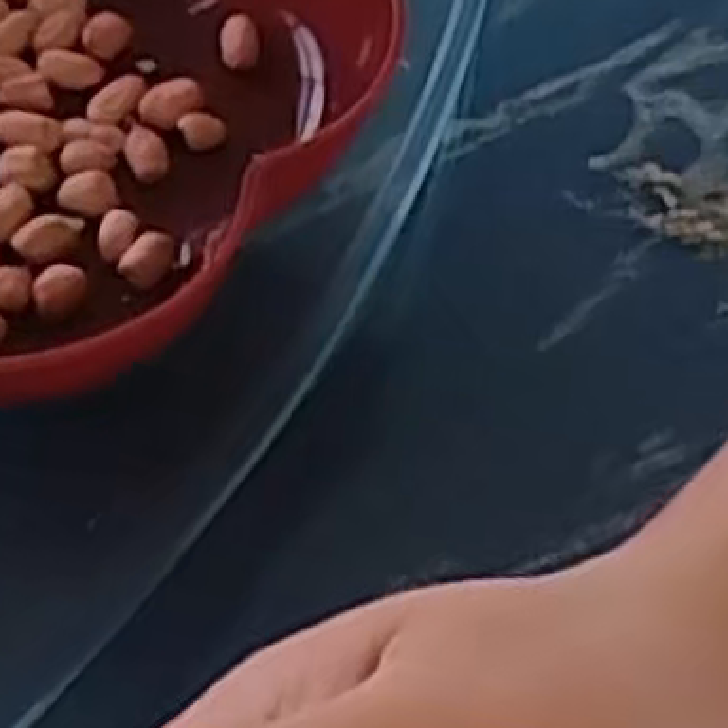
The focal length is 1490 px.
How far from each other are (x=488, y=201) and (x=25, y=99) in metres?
0.12

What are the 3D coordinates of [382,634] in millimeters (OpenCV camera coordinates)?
(3, 41, 229)

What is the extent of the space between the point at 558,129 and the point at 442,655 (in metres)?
0.22

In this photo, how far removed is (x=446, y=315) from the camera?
37.1 centimetres

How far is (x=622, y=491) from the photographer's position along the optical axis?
34.4 centimetres

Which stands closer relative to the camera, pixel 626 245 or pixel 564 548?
pixel 564 548

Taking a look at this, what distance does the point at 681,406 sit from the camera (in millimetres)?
360

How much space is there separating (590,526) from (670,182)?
0.10 meters

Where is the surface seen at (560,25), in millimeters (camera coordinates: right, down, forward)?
(56, -98, 430)

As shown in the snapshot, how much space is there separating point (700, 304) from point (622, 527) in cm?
6.8

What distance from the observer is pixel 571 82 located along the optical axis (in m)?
0.42

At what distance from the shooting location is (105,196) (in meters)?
0.32

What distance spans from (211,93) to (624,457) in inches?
5.06

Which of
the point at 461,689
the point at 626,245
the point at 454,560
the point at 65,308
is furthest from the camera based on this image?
the point at 626,245

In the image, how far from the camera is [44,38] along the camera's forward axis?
347 mm

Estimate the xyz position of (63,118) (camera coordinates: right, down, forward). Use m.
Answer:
(-0.071, -0.058, 0.343)

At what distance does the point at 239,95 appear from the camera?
1.146 feet

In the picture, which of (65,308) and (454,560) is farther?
(454,560)

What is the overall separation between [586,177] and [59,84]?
0.462 feet

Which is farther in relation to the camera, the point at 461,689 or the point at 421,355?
the point at 421,355

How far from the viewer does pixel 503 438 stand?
1.162 ft

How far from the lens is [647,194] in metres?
0.39

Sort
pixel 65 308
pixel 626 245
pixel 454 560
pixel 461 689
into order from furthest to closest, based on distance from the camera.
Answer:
pixel 626 245, pixel 454 560, pixel 65 308, pixel 461 689
